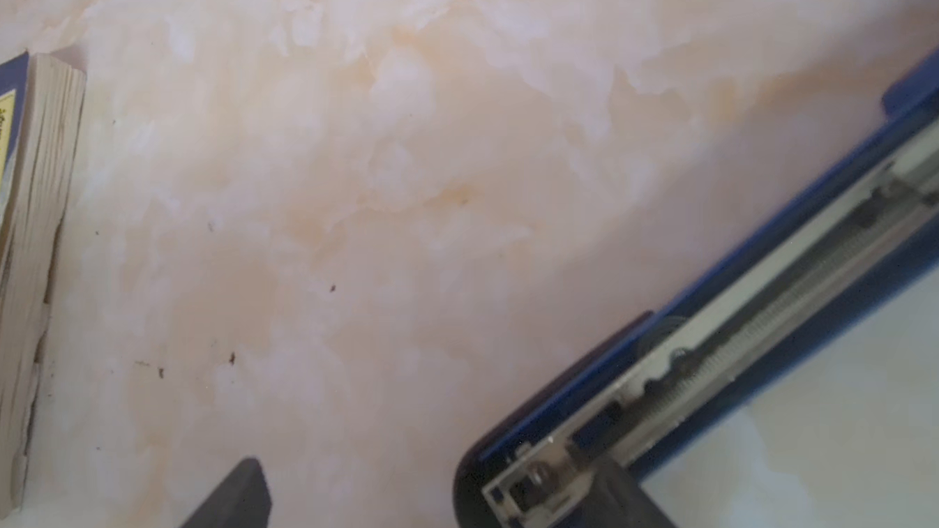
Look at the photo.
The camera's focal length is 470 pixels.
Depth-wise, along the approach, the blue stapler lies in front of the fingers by 1.6 cm.
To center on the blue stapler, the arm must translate right.
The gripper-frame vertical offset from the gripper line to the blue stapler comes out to 0.8 cm up.
